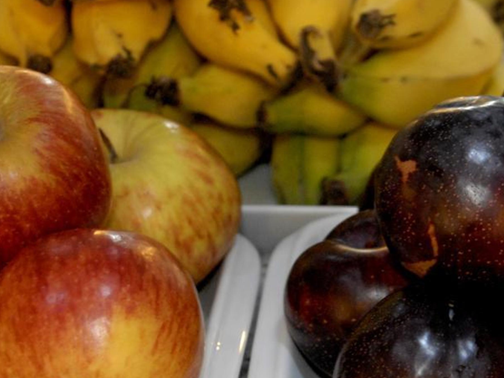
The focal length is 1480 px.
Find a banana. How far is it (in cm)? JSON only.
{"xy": [426, 69], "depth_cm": 64.0}
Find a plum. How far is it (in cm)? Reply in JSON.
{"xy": [478, 195], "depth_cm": 46.2}
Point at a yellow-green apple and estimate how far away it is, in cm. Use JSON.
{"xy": [89, 339], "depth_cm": 47.5}
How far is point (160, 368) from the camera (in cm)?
48.5
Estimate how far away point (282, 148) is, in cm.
68.2
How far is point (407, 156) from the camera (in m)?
0.474
